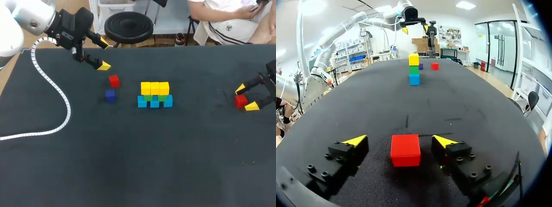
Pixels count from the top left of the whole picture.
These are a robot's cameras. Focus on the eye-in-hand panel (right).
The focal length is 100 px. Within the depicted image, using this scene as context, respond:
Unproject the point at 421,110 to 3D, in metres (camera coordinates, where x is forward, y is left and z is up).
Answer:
(0.200, -0.014, -0.015)

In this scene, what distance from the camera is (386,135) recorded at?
0.478ft

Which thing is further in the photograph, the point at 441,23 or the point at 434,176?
the point at 441,23

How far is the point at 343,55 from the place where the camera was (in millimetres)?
3818

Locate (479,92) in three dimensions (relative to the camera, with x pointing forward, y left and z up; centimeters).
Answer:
(26.3, -20.5, 3.2)

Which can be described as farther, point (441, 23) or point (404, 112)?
point (441, 23)

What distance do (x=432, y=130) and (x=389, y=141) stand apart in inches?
2.68

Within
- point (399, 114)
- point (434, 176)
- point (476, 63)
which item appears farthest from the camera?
point (476, 63)

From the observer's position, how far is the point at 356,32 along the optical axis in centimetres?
326.1

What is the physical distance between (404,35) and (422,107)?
4.48 m

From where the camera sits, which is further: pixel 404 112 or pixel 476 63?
pixel 476 63

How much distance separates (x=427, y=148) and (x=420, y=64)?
0.42m

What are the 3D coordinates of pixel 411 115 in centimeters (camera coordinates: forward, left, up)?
(18.8, 0.5, -2.3)

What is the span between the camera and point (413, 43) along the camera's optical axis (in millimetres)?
3707

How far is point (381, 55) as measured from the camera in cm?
211.4

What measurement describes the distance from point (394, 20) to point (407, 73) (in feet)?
1.37

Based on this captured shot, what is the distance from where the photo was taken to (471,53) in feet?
12.82

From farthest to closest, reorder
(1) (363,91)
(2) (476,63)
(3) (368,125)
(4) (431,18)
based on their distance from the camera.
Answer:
(2) (476,63), (4) (431,18), (1) (363,91), (3) (368,125)

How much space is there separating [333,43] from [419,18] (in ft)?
2.33

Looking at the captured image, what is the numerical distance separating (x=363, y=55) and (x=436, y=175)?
201.83 inches

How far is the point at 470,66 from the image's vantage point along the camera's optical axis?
13.392ft

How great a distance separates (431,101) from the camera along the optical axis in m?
0.23

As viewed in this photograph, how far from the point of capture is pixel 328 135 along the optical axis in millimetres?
131
